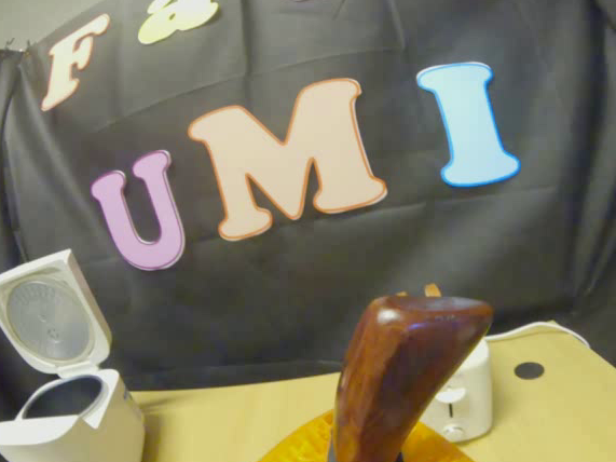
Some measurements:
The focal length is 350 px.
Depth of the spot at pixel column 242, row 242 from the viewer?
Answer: Roughly 75.4 cm.
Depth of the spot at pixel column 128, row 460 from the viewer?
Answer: Roughly 37.0 cm.
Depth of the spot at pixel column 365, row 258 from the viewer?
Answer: Roughly 71.5 cm.
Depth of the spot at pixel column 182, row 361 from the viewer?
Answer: Roughly 83.1 cm.
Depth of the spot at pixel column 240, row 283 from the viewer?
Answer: Roughly 77.0 cm.
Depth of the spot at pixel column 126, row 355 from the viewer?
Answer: Roughly 85.4 cm.
